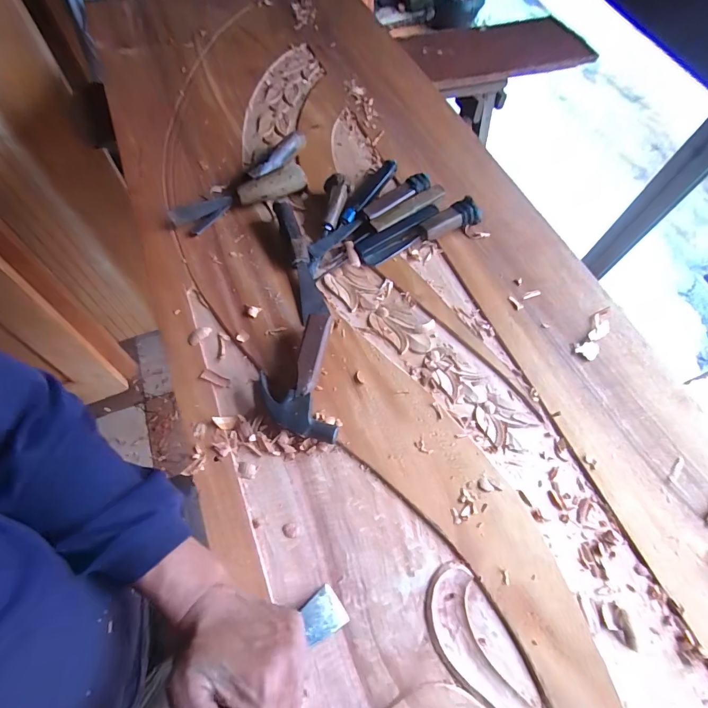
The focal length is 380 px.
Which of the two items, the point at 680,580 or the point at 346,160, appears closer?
the point at 680,580

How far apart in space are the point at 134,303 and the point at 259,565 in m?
1.166

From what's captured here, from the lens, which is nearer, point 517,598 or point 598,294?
point 517,598

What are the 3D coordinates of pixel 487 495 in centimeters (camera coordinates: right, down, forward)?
(14.5, 15.4, 40.9)

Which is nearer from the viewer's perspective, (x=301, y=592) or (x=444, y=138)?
(x=301, y=592)

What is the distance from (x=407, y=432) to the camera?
1.435ft

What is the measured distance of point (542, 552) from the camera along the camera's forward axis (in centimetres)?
38.5

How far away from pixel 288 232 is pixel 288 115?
317mm

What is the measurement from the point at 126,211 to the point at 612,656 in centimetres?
128.5

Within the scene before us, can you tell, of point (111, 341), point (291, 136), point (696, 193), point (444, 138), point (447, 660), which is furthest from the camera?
point (696, 193)

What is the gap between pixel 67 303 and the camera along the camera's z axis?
45.20 inches

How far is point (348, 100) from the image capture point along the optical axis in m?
0.699

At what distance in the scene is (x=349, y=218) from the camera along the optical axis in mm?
559

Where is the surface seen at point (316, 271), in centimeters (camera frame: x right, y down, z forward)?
(-5.4, -11.7, 53.2)

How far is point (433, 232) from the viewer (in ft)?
1.792

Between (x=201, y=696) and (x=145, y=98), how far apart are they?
927 millimetres

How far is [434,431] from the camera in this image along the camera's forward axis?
17.27 inches

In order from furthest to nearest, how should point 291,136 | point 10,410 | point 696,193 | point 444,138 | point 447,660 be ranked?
point 696,193 > point 444,138 > point 291,136 > point 447,660 > point 10,410

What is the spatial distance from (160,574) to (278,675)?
0.119 meters

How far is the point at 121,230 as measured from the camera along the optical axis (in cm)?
107.9

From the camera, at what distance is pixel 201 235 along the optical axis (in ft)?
1.829

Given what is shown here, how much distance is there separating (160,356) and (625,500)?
1.474m

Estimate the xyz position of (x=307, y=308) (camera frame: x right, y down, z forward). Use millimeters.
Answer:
(-63, -62, 505)
